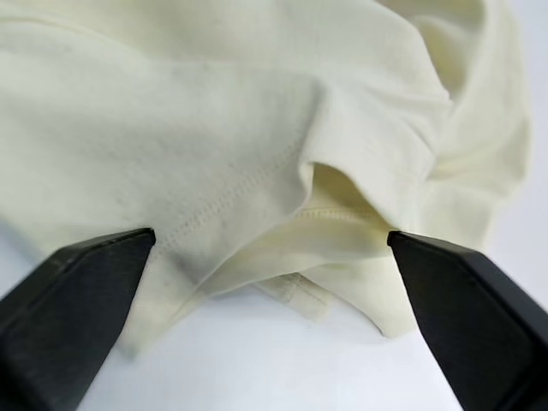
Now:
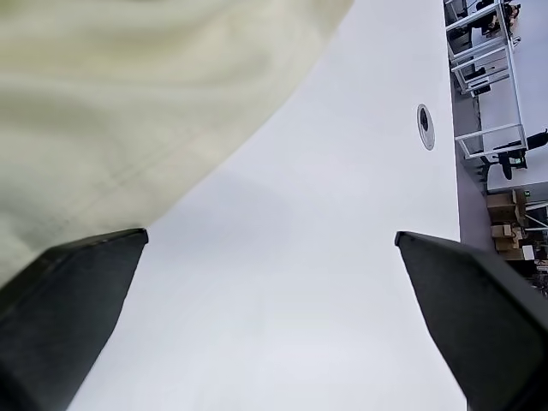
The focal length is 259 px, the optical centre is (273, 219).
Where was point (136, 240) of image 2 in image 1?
on the gripper
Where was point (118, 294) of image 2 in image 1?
on the gripper
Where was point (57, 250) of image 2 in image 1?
on the gripper
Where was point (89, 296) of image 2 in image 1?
on the gripper
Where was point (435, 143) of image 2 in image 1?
out of view
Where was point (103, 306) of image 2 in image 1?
on the gripper
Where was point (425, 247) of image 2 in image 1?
on the gripper
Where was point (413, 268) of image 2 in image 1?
on the gripper
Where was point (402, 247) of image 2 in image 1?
on the gripper
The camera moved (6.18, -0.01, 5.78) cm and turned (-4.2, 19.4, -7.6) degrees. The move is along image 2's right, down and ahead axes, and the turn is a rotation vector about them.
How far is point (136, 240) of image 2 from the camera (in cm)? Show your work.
Same point in image 1: it moves with the camera, so can't triangulate
Estimated depth ≈ 9.2 cm
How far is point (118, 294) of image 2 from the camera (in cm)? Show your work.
Same point in image 1: it moves with the camera, so can't triangulate
Estimated depth ≈ 7.7 cm
